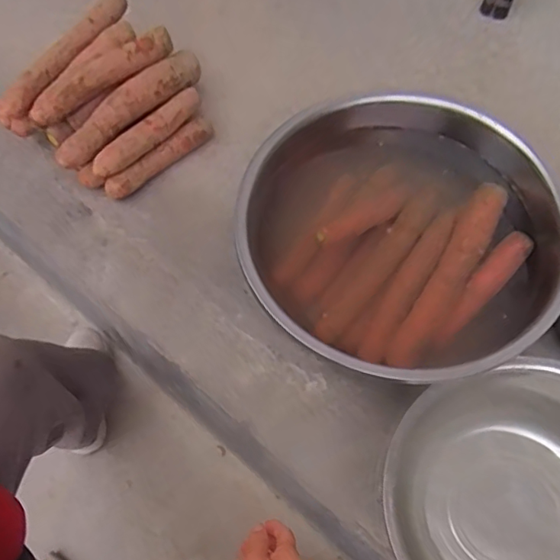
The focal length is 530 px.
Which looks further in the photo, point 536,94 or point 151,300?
point 536,94

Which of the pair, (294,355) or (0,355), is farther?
(294,355)

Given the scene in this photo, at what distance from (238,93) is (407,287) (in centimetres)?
44.5

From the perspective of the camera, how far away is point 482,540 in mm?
542

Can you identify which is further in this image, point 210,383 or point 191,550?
point 191,550

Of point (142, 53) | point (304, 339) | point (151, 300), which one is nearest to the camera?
point (304, 339)

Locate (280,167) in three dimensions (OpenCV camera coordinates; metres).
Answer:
(-0.001, -0.130, 0.673)

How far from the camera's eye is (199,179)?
784 mm

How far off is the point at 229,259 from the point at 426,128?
0.966 feet

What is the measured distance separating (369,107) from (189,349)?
0.37m

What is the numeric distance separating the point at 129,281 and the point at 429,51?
0.61 m

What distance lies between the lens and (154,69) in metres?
0.78

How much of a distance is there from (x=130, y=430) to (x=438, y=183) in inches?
25.44

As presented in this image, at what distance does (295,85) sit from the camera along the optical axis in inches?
35.25

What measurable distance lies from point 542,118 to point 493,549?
63.4 cm

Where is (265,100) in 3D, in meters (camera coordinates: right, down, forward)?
(-0.026, -0.270, 0.882)

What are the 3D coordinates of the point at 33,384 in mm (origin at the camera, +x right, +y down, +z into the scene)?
(-291, 123, 597)

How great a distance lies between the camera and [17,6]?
1.27m

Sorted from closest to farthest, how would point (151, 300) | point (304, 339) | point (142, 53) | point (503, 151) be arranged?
1. point (304, 339)
2. point (503, 151)
3. point (151, 300)
4. point (142, 53)

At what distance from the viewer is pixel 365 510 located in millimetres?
570

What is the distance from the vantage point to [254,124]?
2.761ft

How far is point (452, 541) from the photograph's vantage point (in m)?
0.53

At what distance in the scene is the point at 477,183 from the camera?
68.0 cm
